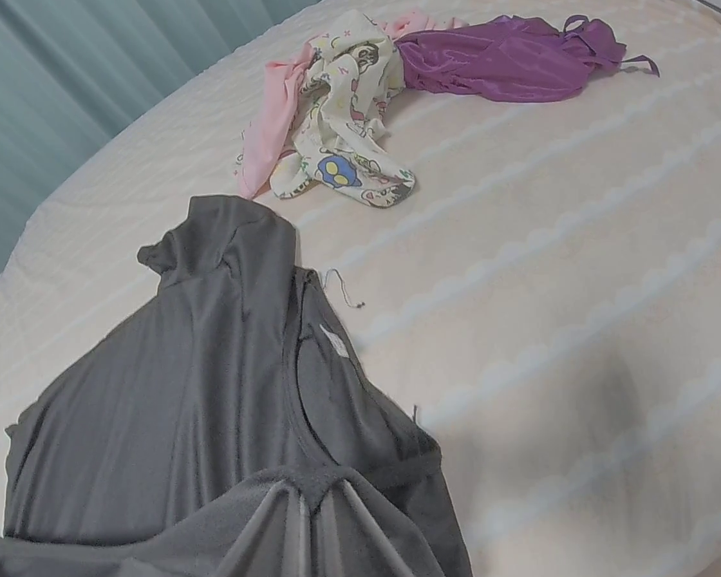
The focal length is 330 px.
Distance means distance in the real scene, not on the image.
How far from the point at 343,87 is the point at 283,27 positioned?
2.876ft

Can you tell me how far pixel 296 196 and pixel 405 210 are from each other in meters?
0.13

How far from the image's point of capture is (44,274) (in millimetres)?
569

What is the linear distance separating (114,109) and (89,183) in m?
0.69

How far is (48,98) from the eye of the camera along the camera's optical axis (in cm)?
96.3

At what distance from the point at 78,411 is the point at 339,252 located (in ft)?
1.23

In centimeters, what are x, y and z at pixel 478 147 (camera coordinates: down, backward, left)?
(-14.4, -33.0, -12.5)

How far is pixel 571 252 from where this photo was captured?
0.24 metres

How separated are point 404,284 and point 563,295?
12.0 cm

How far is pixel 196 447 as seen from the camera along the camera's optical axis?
234 millimetres

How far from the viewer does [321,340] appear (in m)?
0.26

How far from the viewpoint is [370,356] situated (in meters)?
0.25

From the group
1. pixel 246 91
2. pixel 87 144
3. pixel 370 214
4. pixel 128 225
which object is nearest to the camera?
pixel 370 214

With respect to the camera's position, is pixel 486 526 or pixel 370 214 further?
pixel 370 214

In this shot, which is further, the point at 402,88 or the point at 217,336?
the point at 402,88

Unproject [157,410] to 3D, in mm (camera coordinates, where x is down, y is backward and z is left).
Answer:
(118, -271, 193)

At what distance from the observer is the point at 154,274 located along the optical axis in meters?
0.39

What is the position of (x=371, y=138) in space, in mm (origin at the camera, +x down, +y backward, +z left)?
(-155, -335, -15)

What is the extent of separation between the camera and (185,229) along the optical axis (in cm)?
37.7

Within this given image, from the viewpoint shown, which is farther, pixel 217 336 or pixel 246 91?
pixel 246 91

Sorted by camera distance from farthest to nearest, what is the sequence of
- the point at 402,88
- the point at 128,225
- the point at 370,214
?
the point at 128,225 > the point at 402,88 > the point at 370,214

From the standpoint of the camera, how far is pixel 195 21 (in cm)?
106.9
